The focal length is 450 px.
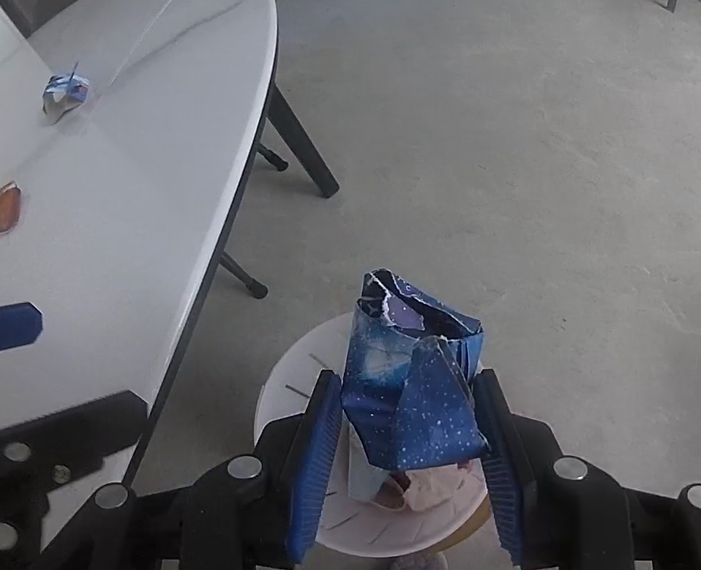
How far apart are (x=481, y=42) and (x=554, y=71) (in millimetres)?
286

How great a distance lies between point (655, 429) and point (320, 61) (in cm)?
155.4

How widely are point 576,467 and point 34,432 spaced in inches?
4.99

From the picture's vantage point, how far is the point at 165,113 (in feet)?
1.193

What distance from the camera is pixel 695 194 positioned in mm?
913

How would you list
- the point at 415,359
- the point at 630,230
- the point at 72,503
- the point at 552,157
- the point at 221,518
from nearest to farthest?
the point at 221,518, the point at 415,359, the point at 72,503, the point at 630,230, the point at 552,157

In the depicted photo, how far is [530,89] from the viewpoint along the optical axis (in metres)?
1.197

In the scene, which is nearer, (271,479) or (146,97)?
(271,479)

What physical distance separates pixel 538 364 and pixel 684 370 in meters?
0.343

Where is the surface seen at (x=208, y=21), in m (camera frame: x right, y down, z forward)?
(-0.170, -0.293, 0.431)

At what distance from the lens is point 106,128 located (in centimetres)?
39.3

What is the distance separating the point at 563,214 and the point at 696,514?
1.079m

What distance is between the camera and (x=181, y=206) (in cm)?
30.1

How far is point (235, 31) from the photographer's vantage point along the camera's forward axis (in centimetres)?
39.7

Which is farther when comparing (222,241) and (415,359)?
(222,241)

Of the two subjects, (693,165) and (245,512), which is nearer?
(245,512)

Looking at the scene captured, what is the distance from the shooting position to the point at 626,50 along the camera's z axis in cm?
117.5

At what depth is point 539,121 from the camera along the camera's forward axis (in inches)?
44.86

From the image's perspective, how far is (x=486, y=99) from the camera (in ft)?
4.013

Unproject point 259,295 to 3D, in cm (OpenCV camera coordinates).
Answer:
(-23.2, 2.6, 113.1)

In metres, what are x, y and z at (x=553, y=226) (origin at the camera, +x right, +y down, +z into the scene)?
(0.484, -0.140, 0.998)

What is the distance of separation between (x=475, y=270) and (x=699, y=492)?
3.226 feet

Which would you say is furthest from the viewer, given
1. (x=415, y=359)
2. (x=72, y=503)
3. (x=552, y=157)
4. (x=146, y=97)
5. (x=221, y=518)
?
(x=552, y=157)
